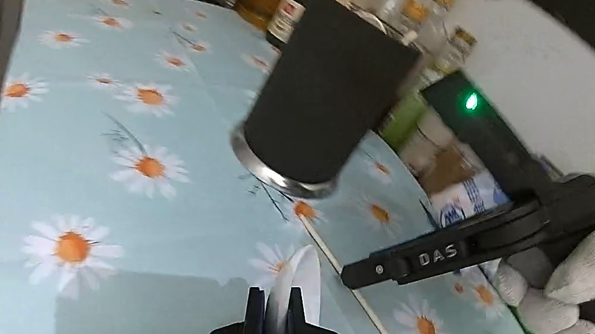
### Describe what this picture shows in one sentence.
A dark cup-shaped object with a shiny rim is tilted above a table, with a black device to its right, a thin stick on the table and jars in the background.

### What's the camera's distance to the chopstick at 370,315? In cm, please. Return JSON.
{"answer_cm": 26.8}

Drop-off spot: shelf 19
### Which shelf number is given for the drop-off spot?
The drop-off spot is shelf 19.

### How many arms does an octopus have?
An octopus has eight arms.

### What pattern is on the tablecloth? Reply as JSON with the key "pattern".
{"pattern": "daisies"}

